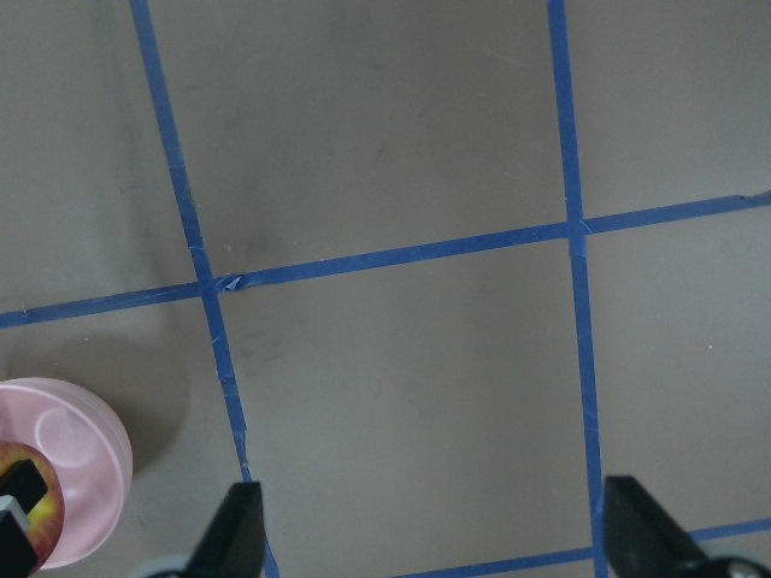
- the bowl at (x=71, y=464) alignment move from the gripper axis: 23 centimeters left; 8 centimeters down
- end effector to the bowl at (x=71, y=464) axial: 21 centimeters
